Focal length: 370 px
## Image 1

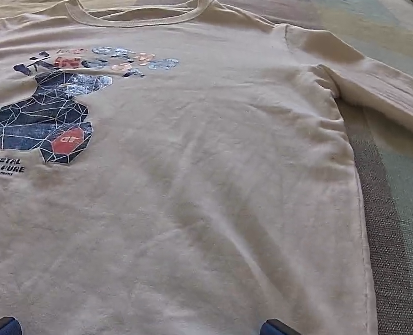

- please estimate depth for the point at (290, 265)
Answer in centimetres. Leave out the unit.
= 16.8
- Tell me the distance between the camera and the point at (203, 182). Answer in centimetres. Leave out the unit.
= 20.3
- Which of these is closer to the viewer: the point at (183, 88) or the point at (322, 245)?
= point at (322, 245)
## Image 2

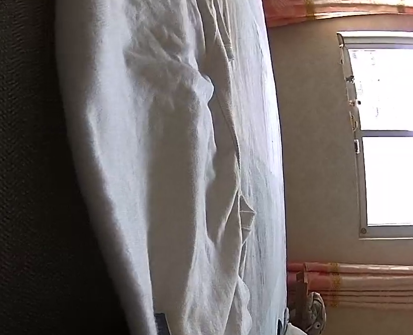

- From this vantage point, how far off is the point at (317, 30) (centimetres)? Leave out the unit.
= 245.2
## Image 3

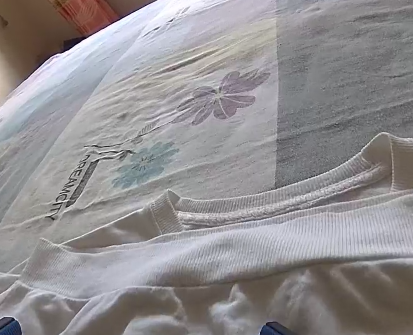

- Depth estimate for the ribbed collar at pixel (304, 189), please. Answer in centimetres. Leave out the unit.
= 22.3
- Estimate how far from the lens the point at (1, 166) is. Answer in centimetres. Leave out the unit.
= 61.6
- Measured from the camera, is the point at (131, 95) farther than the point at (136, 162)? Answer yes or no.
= yes
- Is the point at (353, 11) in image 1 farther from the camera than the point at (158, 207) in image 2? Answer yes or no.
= yes
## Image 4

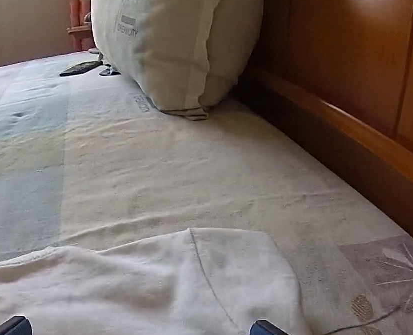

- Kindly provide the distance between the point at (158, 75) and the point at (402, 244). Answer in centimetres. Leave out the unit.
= 44.7
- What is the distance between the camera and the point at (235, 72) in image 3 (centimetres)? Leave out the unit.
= 42.0
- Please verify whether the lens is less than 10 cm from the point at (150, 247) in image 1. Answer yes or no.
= no
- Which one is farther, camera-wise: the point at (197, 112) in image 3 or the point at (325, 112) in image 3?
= point at (197, 112) in image 3
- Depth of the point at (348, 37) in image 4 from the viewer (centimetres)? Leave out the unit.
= 43.1
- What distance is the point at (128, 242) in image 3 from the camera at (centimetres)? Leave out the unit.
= 26.1
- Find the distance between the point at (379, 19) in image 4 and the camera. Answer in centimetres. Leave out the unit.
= 37.4
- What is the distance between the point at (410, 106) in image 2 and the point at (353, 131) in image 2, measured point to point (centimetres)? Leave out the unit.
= 52.3
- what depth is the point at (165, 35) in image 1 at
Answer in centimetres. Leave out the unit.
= 36.2
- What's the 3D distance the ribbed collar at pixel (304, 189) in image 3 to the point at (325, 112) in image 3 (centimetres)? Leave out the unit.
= 8.9
